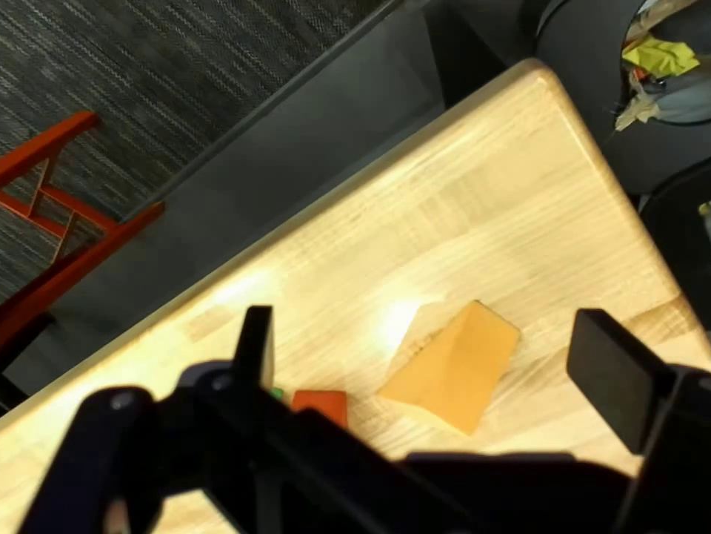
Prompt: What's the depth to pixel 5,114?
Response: 131.0 cm

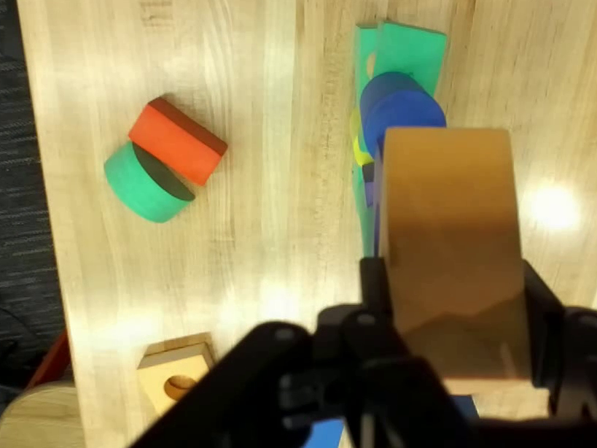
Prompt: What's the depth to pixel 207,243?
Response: 55.9 cm

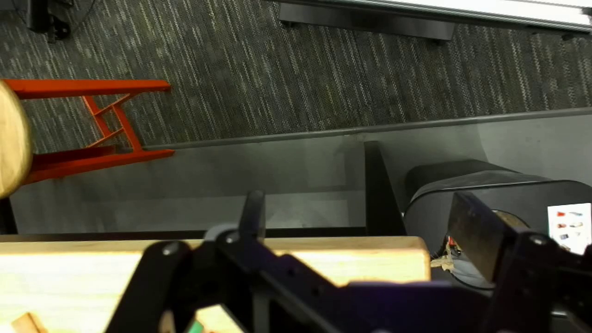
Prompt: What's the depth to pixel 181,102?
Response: 140.3 cm

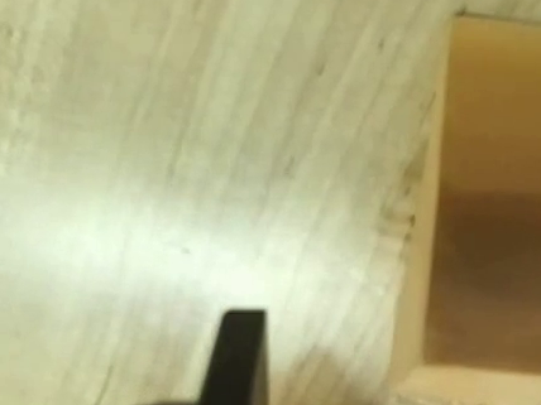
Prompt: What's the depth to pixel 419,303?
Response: 18.8 cm

